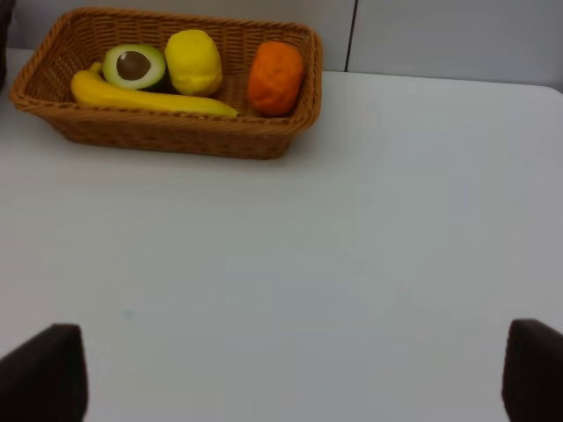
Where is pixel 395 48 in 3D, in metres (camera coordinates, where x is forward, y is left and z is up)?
(0.653, -0.140, 0.202)

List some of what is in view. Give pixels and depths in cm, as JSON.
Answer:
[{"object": "light basket", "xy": [177, 141], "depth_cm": 53.4}]

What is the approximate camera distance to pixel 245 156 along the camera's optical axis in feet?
1.818

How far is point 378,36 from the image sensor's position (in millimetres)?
643

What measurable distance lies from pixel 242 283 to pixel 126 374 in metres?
0.116

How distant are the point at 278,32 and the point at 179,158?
0.636 ft

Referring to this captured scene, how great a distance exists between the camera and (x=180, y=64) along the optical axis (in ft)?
1.807

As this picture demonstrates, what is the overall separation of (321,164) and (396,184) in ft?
0.262

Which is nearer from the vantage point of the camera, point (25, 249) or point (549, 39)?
point (25, 249)

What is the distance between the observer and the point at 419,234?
0.498 meters

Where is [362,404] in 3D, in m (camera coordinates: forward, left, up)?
(0.383, -0.059, -0.137)

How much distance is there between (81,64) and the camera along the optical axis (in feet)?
2.011

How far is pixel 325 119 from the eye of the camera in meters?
0.615

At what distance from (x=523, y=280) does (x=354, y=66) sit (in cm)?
34.1

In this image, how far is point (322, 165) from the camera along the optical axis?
1.833 feet

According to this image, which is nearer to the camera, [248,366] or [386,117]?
[248,366]

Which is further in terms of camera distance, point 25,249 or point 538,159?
point 538,159

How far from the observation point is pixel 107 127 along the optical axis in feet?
1.694
